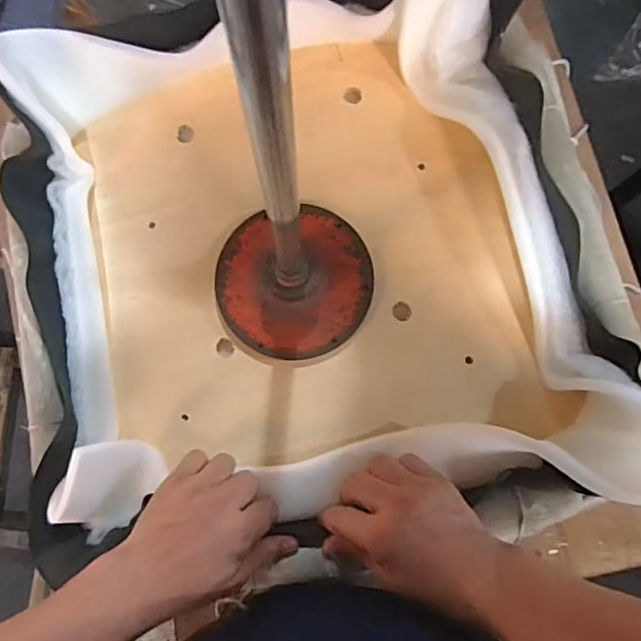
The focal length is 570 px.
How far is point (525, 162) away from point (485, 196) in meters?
0.048

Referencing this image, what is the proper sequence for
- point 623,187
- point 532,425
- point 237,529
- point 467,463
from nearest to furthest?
point 237,529 < point 467,463 < point 532,425 < point 623,187

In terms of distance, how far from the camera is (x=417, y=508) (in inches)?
16.90

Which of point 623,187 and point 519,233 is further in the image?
point 623,187

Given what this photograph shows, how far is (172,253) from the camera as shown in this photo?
1.810 ft

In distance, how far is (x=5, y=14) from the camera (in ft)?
3.230

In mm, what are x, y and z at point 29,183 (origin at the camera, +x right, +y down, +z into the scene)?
(-279, -131, 525)

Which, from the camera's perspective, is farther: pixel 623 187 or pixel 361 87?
pixel 623 187

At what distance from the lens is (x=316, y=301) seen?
52.2 cm

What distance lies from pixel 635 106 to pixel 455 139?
4.423ft

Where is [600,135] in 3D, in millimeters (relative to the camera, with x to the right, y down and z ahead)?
(813, -542, 1754)

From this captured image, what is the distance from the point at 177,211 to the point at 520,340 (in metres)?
0.346

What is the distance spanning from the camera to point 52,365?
50.2cm

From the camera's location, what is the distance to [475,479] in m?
0.483

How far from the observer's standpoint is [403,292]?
544 mm

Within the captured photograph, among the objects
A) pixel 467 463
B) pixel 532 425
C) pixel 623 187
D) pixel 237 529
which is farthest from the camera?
pixel 623 187

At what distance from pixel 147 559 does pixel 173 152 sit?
373 mm

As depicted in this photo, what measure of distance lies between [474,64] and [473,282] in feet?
0.676

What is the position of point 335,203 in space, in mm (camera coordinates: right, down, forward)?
(13, -111, 543)

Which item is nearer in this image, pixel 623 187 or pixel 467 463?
pixel 467 463

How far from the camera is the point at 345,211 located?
1.784 ft

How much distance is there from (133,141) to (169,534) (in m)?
0.378

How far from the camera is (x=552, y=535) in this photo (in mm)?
558
